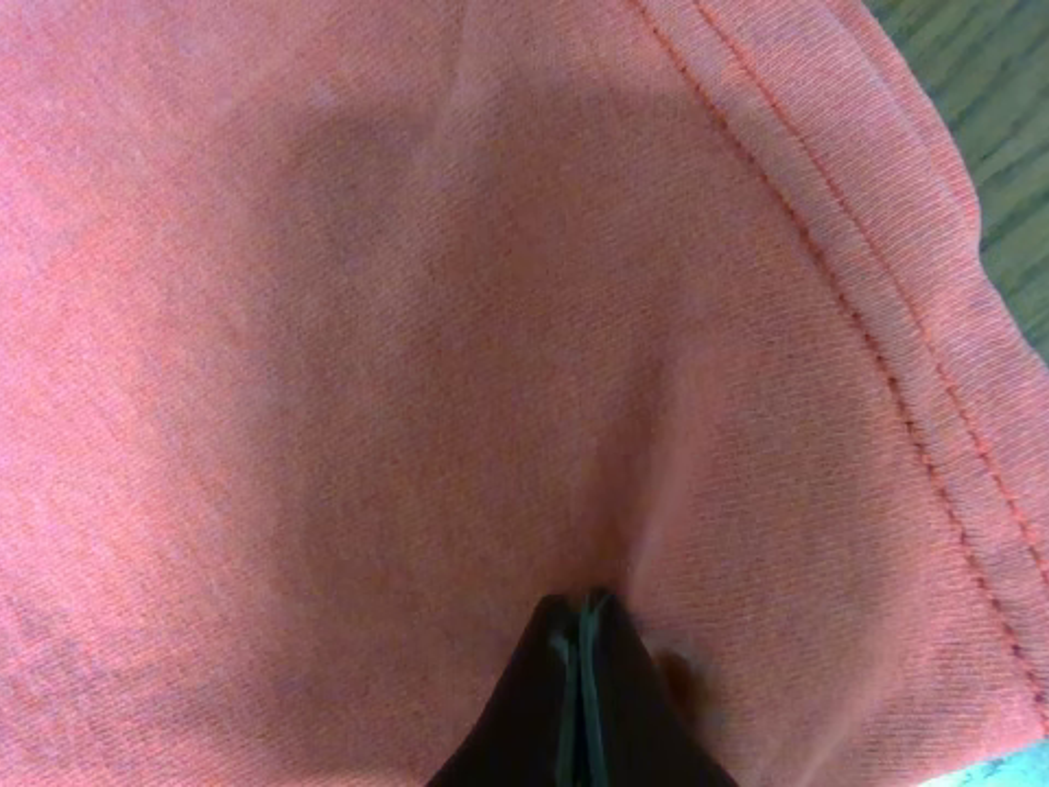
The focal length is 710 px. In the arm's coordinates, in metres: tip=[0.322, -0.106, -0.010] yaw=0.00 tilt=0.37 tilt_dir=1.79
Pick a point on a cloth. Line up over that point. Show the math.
Cloth: at (438, 309)
Where the gripper would land: (574, 647)
Offset right in the picture ≈ -0.018 m
Offset up in the picture ≈ 0.046 m
Picture right, in the arm's axes = (cos(yaw), sin(yaw)) = (cos(0.00), sin(0.00)) = (1.000, 0.000)
Picture up, in the arm's axes = (-sin(yaw), cos(yaw)) = (0.000, 1.000)
Move = offset right × picture right + offset up × picture up = -0.018 × (1.000, 0.000) + 0.046 × (0.000, 1.000) = (-0.018, 0.046) m
Goal = tip + move = (0.322, -0.106) + (-0.018, 0.046) = (0.304, -0.060) m
Length of the move = √((-0.018)² + 0.046²) = 0.049 m
Lined up to begin with (within 0.02 m)? 0.049 ≥ 0.02, so no
